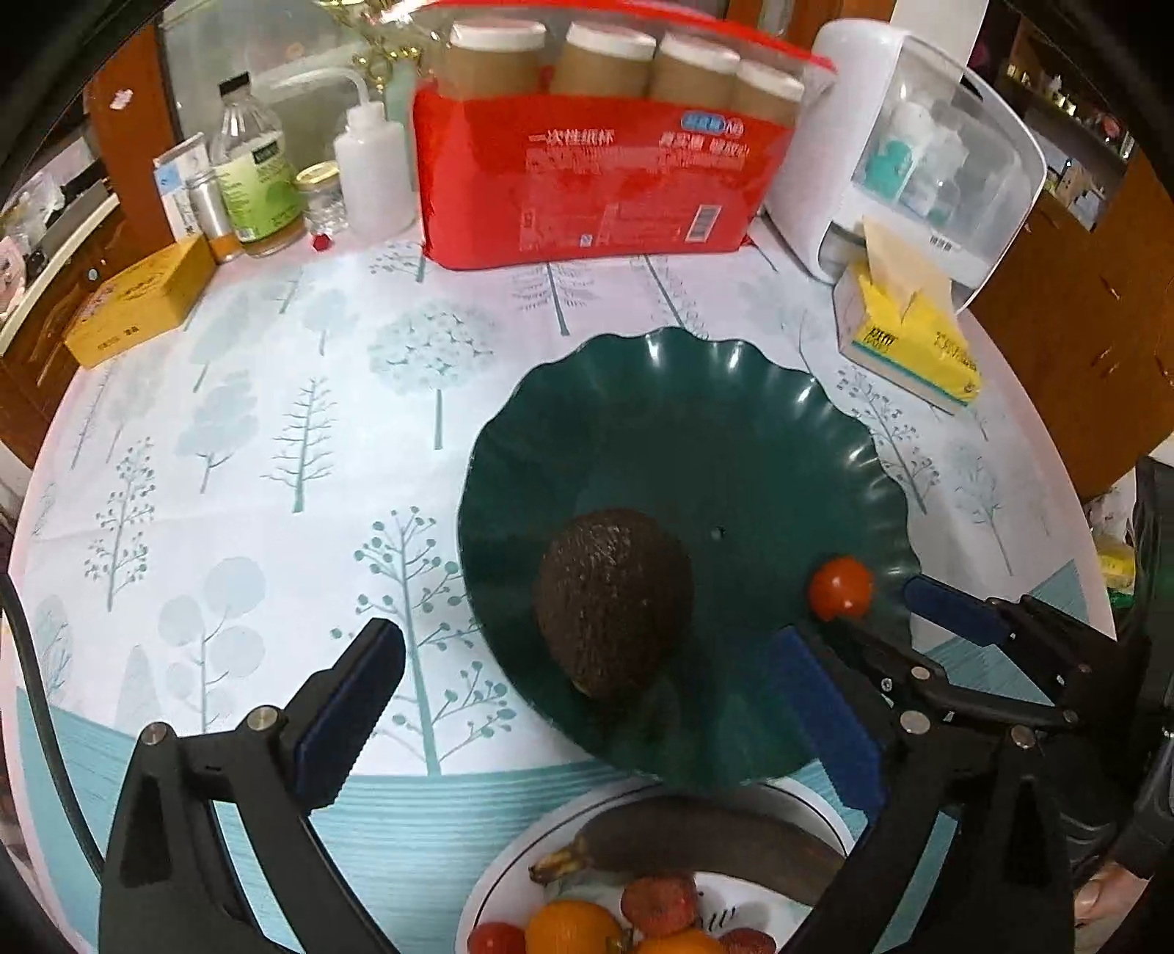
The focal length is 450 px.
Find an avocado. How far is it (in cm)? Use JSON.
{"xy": [613, 588], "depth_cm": 14.6}
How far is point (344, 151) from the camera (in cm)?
24.4
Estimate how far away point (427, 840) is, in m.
0.143
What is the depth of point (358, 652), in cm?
8.9
